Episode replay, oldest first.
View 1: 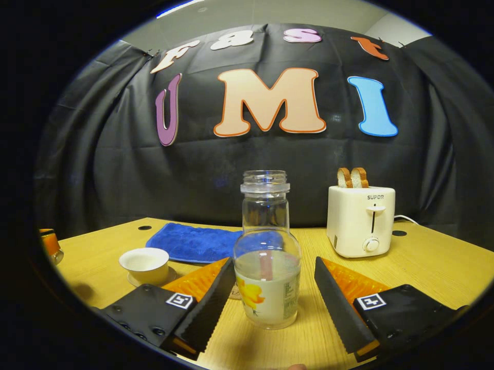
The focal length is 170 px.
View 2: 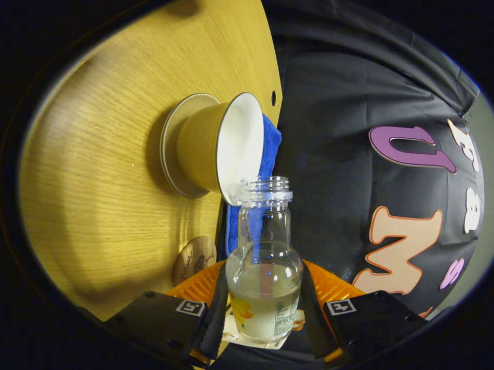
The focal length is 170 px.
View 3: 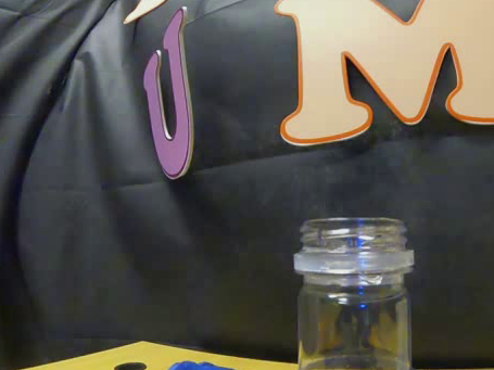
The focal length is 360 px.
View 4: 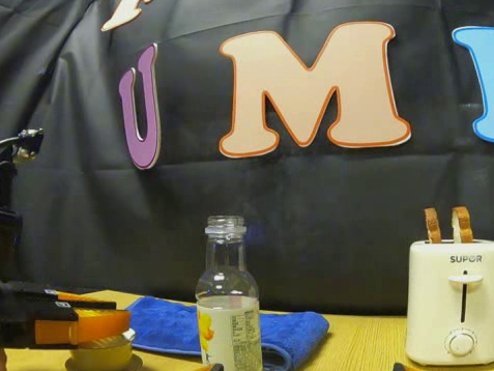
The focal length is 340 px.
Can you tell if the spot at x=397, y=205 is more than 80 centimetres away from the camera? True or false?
False

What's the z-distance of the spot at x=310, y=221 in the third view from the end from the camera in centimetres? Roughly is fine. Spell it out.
Forty-five centimetres

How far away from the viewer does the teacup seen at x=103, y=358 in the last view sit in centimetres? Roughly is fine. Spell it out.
Twenty-eight centimetres

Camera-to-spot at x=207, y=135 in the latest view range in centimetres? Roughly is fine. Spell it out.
Seventy-two centimetres

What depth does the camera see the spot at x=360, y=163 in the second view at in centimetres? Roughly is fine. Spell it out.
Forty-three centimetres

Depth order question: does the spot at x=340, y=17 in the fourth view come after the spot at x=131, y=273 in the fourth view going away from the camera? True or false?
False

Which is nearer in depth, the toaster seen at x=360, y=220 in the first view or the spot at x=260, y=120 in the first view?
The toaster seen at x=360, y=220 in the first view

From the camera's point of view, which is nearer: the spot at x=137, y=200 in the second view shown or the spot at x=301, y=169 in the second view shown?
The spot at x=137, y=200 in the second view shown

